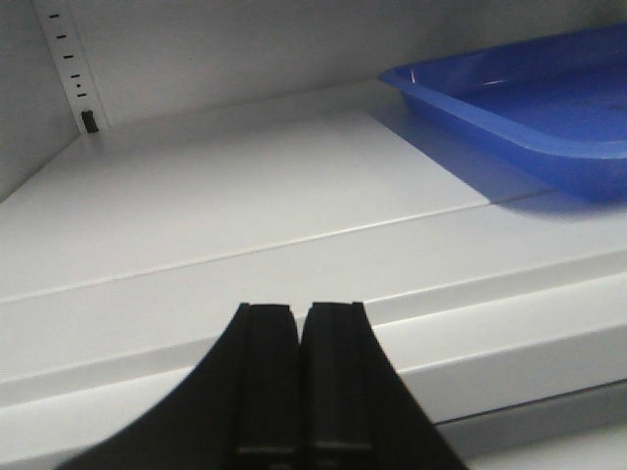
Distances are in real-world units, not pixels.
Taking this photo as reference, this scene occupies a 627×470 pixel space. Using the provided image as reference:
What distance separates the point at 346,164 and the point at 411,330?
0.527 ft

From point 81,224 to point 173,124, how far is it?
0.228m

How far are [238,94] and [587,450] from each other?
0.456 meters

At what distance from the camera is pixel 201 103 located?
0.530m

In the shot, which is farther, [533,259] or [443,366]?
[533,259]

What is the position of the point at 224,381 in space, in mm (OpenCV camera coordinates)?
(-14, 28, 82)

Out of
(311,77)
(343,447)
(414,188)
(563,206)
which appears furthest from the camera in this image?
(311,77)

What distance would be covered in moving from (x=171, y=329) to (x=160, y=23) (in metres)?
0.413

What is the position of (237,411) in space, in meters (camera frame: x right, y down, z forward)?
(-0.011, 0.031, 0.077)

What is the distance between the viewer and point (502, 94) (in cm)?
37.7

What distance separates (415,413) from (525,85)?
37.7cm

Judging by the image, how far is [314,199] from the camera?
257mm

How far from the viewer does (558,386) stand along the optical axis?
0.149 m

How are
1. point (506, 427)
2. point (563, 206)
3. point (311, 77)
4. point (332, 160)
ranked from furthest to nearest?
point (311, 77) > point (332, 160) > point (563, 206) > point (506, 427)

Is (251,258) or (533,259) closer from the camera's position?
(533,259)

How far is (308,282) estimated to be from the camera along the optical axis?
18.4 cm

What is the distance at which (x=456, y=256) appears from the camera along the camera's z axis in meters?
0.185

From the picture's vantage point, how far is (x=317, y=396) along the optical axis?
0.081m

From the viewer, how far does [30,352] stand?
169mm

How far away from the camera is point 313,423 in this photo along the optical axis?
0.075 meters

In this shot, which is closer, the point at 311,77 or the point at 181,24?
the point at 181,24

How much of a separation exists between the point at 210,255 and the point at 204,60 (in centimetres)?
35.4

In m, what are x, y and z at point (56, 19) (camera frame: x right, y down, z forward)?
(-0.243, -0.192, 0.473)
